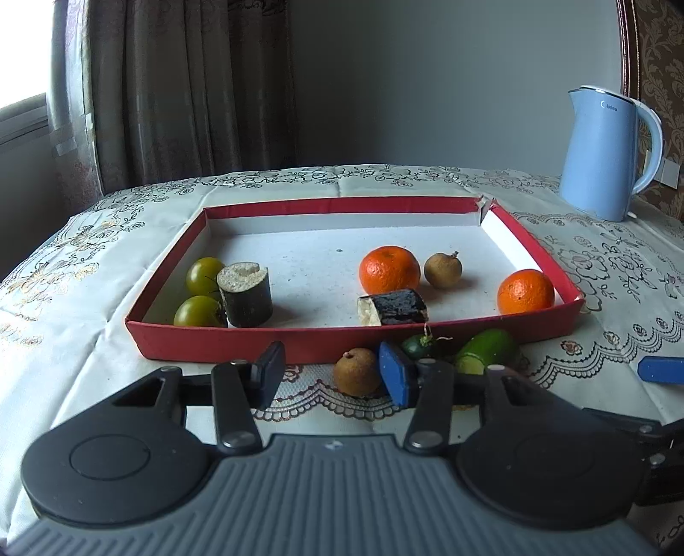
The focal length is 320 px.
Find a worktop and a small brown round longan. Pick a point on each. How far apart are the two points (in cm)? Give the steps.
Worktop: at (85, 341), depth ≈ 18.9 cm
Small brown round longan: at (356, 371), depth ≈ 15.4 cm
Difference in the image plane ≈ 20.6 cm
Depth difference = 18.9 − 15.4 = 3.5 cm
Distance = √(difference in the image plane² + depth difference²) = √(20.6² + 3.5²) = 20.9 cm
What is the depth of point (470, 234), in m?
0.32
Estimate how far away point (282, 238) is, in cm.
31.7
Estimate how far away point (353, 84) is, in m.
1.03
